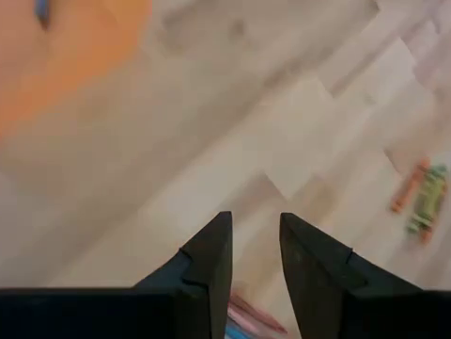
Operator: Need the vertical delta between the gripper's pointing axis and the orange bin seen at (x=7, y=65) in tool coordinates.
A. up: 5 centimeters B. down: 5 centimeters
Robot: A
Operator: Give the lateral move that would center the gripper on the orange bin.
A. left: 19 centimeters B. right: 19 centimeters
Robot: A
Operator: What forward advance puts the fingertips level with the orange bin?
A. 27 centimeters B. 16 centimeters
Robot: B
